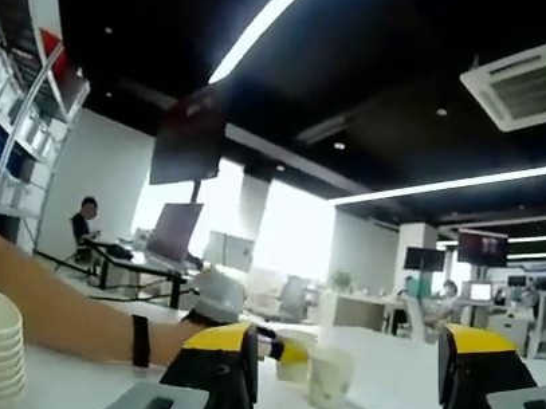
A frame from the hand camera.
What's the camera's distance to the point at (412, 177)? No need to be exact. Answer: The depth of the point at (412, 177) is 449 cm.
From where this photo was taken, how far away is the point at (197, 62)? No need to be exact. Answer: The image puts the point at (197, 62) at a depth of 299 cm.
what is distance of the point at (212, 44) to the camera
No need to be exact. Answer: The camera is separated from the point at (212, 44) by 267 cm.
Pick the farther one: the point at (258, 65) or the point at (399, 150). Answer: When the point at (258, 65) and the point at (399, 150) are compared by camera distance, the farther is the point at (399, 150).
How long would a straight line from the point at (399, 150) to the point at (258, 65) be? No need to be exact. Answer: Taking depth into account, the point at (399, 150) and the point at (258, 65) are 234 cm apart.
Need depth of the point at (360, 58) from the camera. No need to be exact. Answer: The point at (360, 58) has a depth from the camera of 241 cm.
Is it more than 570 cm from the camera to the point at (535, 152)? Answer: No.
